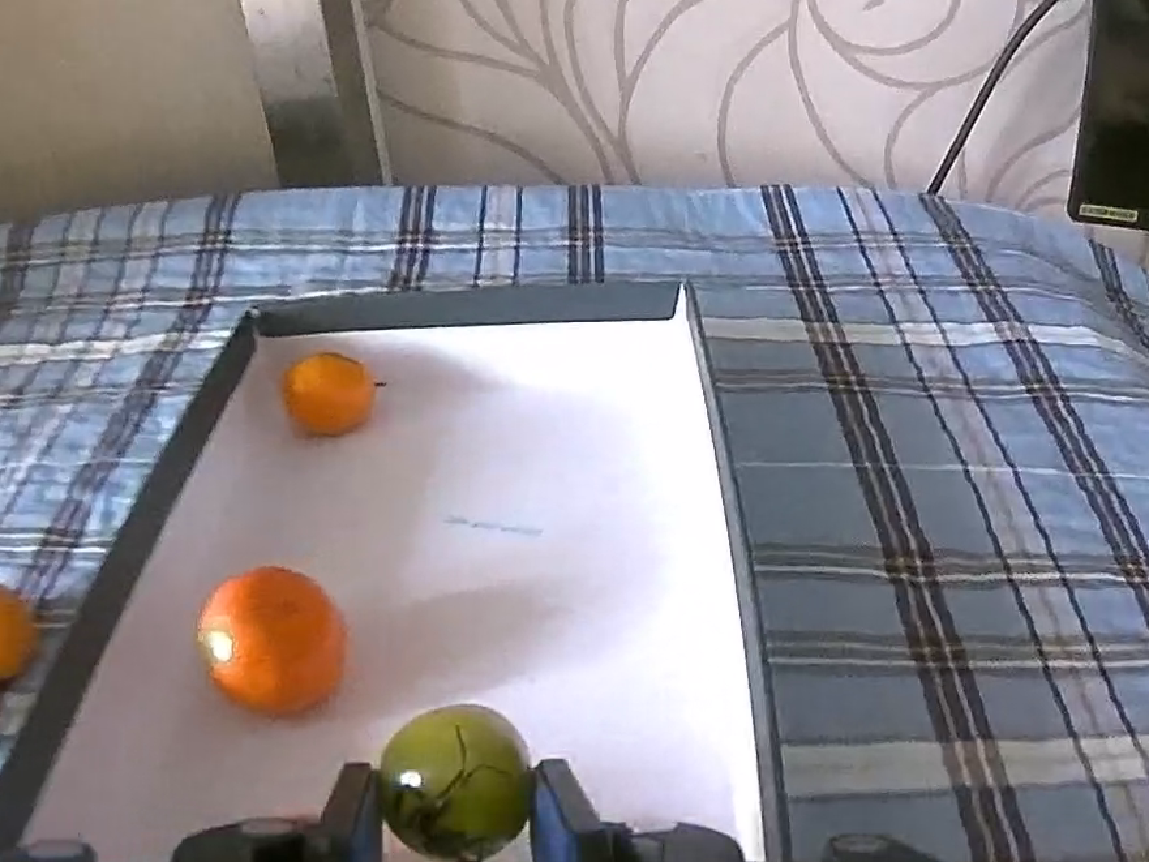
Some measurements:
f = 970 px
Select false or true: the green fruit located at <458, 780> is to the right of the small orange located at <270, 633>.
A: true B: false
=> A
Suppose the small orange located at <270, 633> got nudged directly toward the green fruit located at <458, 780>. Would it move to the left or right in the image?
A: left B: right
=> B
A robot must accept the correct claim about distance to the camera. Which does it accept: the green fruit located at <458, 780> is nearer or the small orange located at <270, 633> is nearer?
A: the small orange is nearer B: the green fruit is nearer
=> B
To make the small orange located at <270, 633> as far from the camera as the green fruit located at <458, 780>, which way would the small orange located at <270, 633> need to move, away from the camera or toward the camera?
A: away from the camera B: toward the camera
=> B
